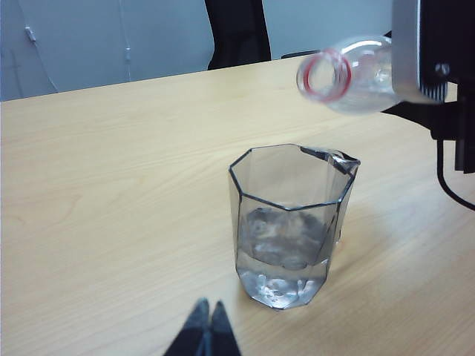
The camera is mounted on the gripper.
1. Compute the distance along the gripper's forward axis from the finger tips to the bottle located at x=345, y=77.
16.5cm
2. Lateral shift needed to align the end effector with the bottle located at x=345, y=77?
7.5cm right
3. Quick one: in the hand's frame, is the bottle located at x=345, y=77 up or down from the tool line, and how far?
2.9cm up
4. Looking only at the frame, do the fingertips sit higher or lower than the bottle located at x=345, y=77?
lower
